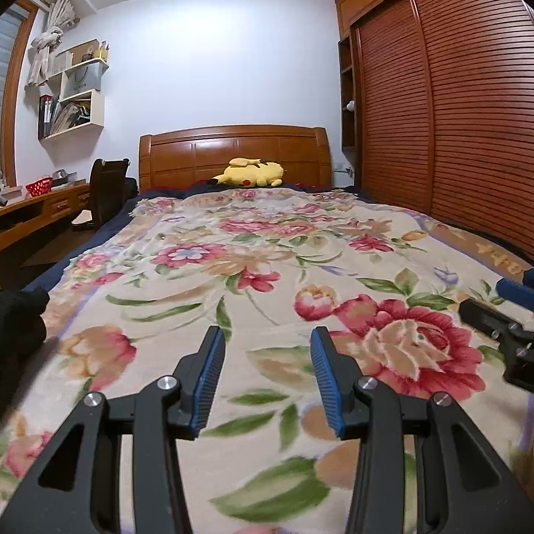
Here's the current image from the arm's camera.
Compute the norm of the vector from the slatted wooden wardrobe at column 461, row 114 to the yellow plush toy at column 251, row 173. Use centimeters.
Approx. 128.4cm
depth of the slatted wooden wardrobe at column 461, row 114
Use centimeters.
Approx. 69.3cm
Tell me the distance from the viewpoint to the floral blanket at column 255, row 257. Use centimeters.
Approx. 66.5cm
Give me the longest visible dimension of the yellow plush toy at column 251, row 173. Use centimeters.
Approx. 39.9cm
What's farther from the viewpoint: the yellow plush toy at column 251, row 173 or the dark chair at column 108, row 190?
The yellow plush toy
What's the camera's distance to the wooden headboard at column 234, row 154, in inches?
Approx. 69.1in
